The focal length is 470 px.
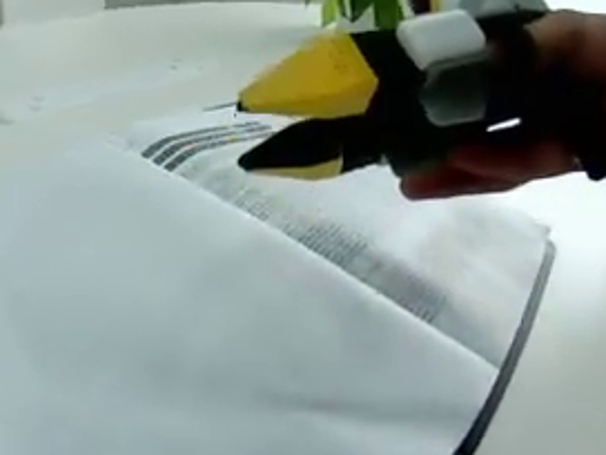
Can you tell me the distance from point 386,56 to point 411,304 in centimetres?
12.1

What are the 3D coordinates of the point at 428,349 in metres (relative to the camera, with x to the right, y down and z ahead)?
(0.060, 0.053, 0.206)

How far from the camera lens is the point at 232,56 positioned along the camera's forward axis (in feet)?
2.084

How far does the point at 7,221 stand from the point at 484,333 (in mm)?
266

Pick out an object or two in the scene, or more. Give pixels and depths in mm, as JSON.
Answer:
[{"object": "blank page", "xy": [188, 335], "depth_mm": 186}]

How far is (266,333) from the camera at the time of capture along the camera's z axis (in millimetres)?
196

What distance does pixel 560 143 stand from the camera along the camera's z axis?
7.03 inches

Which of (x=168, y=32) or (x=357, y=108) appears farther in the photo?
(x=168, y=32)

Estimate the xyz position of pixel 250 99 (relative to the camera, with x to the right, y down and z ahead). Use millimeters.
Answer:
(-15, -42, 150)

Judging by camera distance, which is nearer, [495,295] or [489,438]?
[489,438]

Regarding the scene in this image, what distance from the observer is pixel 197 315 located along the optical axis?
0.645ft

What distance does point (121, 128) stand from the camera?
35.7 cm

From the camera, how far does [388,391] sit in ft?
0.597

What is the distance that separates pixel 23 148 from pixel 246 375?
0.265 m

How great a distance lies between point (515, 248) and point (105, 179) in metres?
0.272

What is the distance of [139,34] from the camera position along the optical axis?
71.6 centimetres

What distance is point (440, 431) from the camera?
0.171 metres

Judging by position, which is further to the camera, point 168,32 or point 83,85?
point 168,32
